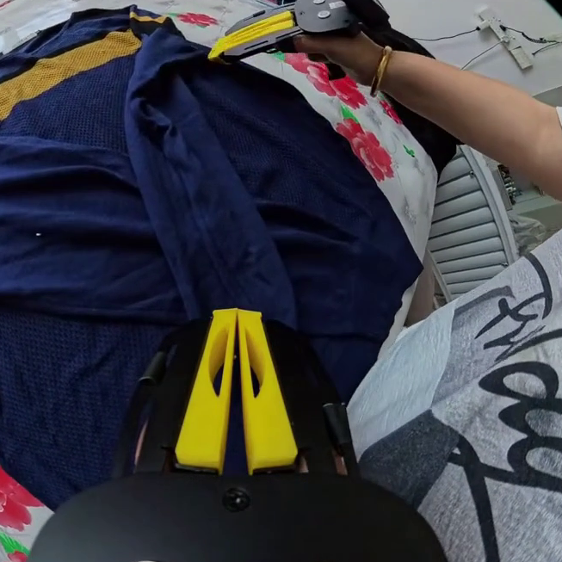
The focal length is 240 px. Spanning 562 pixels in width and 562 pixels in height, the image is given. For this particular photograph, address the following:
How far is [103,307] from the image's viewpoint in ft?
0.479

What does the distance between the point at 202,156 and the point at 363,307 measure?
237 mm

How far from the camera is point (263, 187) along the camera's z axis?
0.817 feet

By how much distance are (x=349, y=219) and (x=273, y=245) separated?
0.433ft

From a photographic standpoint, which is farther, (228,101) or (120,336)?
(228,101)

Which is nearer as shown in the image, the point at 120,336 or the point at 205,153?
the point at 120,336

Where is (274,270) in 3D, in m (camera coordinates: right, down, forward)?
(-0.005, -0.010, 0.219)

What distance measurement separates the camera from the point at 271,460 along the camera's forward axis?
5.5cm

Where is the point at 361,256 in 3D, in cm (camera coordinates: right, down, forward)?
(9.8, -3.0, 28.8)

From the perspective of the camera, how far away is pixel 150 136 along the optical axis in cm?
19.3

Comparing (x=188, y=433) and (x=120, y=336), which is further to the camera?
(x=120, y=336)

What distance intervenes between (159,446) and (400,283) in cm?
34.5

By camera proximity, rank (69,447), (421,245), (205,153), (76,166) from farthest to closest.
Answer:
(421,245) > (205,153) > (76,166) > (69,447)

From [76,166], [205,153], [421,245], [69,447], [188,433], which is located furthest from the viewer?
[421,245]

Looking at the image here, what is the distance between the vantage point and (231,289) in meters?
0.206

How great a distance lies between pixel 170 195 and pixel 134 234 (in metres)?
0.051

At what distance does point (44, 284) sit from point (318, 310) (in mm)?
243

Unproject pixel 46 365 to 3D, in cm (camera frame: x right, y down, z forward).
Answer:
(-17.5, 5.9, 11.7)

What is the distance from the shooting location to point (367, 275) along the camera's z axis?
0.946 ft

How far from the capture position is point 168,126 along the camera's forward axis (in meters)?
0.204

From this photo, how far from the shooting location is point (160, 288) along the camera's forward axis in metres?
0.174

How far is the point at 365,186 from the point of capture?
0.335 meters
